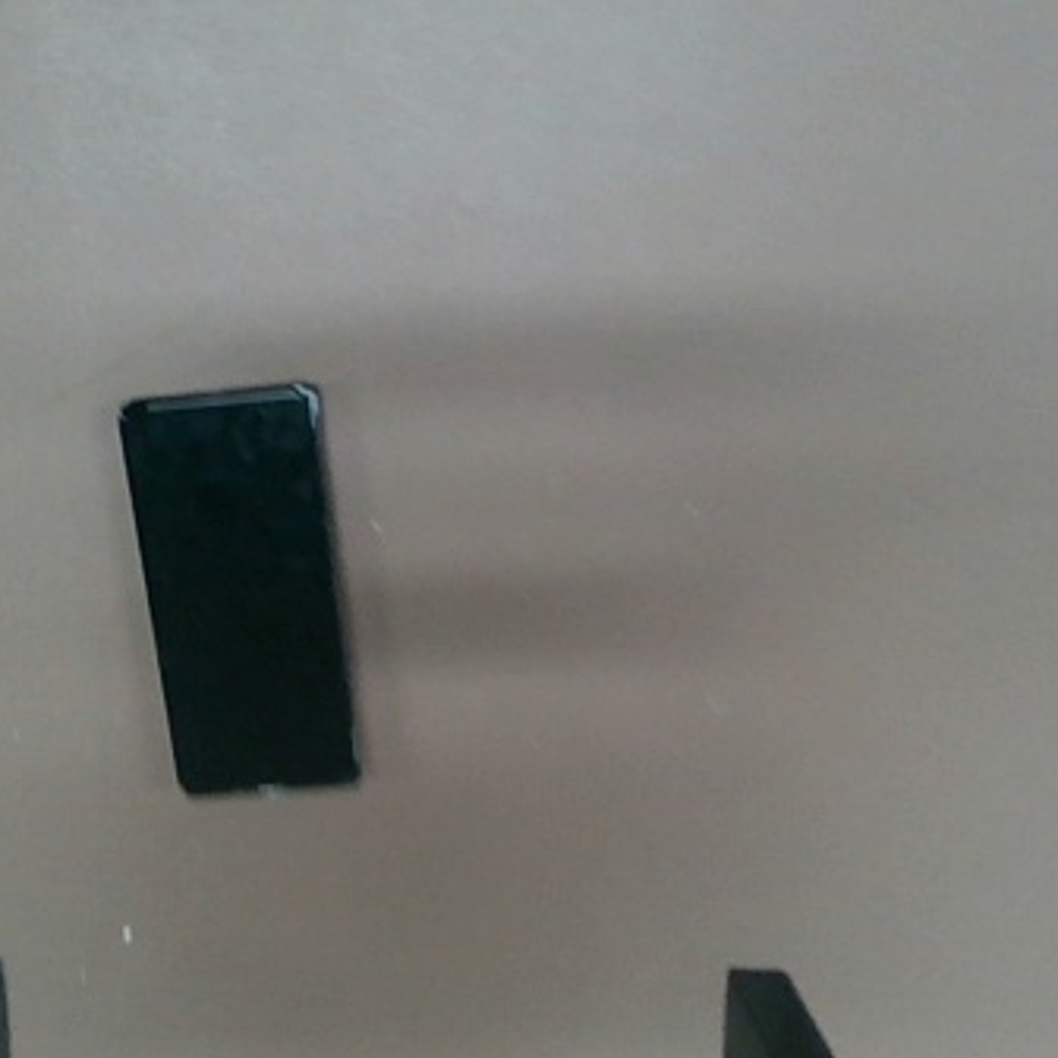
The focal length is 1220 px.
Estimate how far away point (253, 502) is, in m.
0.446
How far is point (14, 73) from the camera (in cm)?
41.2
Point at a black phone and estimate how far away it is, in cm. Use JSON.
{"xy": [231, 492], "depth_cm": 44.5}
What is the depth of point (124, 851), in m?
0.493
